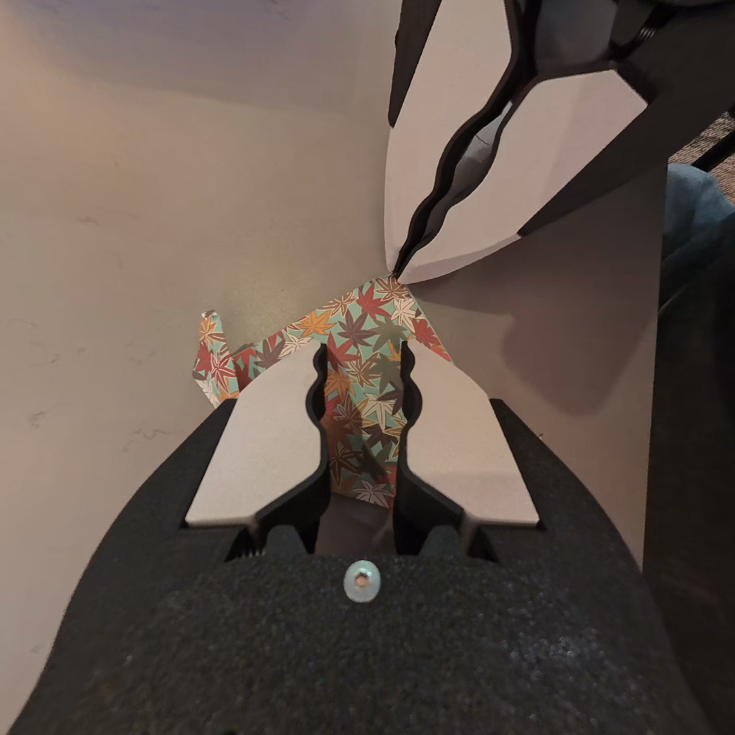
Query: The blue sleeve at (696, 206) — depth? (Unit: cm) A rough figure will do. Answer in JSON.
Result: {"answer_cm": 26}
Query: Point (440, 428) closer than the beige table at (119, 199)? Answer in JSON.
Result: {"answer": true}
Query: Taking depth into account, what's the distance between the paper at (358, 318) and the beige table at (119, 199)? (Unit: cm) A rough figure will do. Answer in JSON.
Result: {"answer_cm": 14}
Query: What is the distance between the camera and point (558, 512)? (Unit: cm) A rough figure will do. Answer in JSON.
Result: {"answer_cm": 6}
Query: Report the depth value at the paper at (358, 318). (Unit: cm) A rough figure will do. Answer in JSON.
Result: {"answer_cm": 15}
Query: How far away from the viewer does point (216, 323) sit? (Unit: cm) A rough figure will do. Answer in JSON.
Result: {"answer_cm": 14}
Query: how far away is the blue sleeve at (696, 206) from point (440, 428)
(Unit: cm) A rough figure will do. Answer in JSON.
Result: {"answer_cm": 35}
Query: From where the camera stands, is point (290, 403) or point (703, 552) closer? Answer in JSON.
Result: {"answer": "point (290, 403)"}
